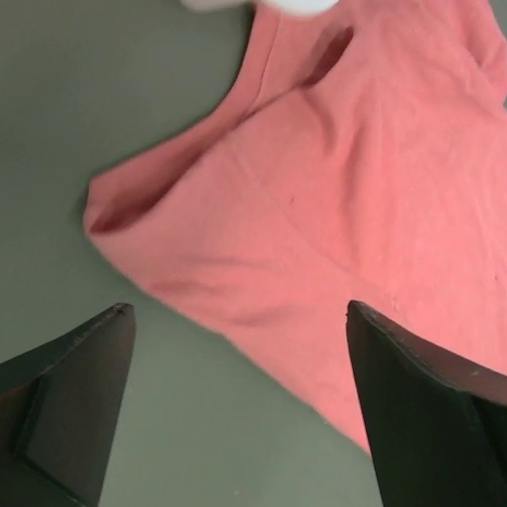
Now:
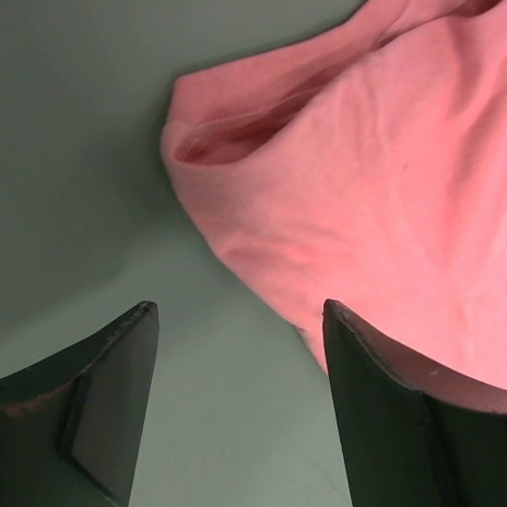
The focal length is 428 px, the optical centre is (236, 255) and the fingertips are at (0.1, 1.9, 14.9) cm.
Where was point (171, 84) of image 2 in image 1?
[87, 184]
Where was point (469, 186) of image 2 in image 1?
[357, 204]
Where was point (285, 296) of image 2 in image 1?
[208, 314]
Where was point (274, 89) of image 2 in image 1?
[162, 171]
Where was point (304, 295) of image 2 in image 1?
[224, 311]
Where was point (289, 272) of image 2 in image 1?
[206, 295]
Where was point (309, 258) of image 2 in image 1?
[221, 281]
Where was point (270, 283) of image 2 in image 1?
[192, 305]
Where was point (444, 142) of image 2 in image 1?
[322, 176]
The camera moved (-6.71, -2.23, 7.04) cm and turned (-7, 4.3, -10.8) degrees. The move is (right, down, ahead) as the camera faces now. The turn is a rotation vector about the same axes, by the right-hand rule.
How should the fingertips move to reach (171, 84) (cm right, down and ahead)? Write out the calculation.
Match in image 1: (87, 184)
Lens distortion: small
Without the rotation = (87, 184) rotated by (7, -4.3, 10.8) degrees = (67, 94)
Shift in x = 67 - 171 = -104 px
Pixels from centre = 67 - 236 = -169 px
Depth = (focal length * move right - pixels from centre * move ahead) / shift = (428 * (-6.71) - (-169) * 7.04) / (-104) = (-2871.88 - (-1189.76)) / (-104) = -1682.12 / (-104) = 16.2 cm
Right of the camera = (x - centre x) * depth / focal length = (171 - 236) * 16.2 / 428 = -2.5 cm
Down from the camera = (y - centre y) * depth / focal length = (84 - 255) * 16.2 / 428 = -6.5 cm
From the fingertips = (right, down, depth) - fingertips = (-2.5, -6.5, 16.2) - (0.1, 1.9, 14.9) = (-2.6, -8.4, 1.3) cm
Between the fingers? no
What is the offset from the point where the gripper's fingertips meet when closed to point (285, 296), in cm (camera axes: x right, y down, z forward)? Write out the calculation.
Match in image 1: (208, 314)
Lens distortion: small
Without the rotation = (208, 314) rotated by (7, -4.3, 10.8) degrees = (170, 253)
Shift in x = 170 - 285 = -115 px
Pixels from centre = 170 - 236 = -66 px
Depth = (focal length * move right - pixels from centre * move ahead) / shift = (428 * (-6.71) - (-66) * 7.04) / (-115) = (-2871.88 - (-464.64)) / (-115) = -2407.24 / (-115) = 20.9 cm
Right of the camera = (x - centre x) * depth / focal length = (285 - 236) * 20.9 / 428 = 2.4 cm
Down from the camera = (y - centre y) * depth / focal length = (296 - 255) * 20.9 / 428 = 2.0 cm
From the fingertips = (right, down, depth) - fingertips = (2.4, 2.0, 20.9) - (0.1, 1.9, 14.9) = (2.3, 0.1, 6.0) cm
Between the fingers? no
